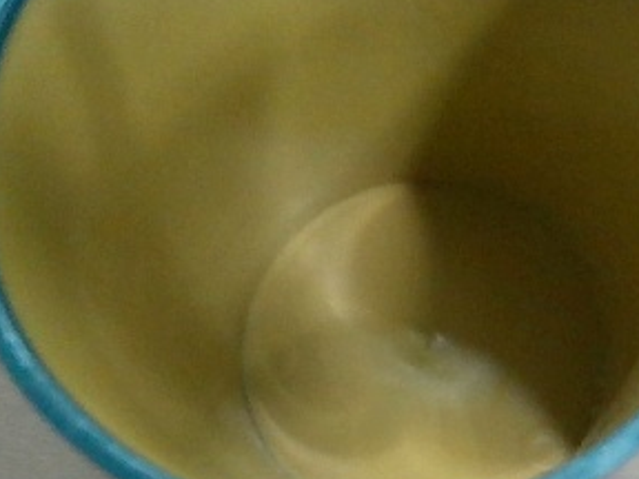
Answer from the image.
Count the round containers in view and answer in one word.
One
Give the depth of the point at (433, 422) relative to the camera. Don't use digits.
sixteen centimetres
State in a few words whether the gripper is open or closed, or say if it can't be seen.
No gripper visible
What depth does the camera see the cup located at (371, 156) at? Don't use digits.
sixteen centimetres
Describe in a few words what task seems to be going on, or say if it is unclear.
Unclear; just looking inside a container
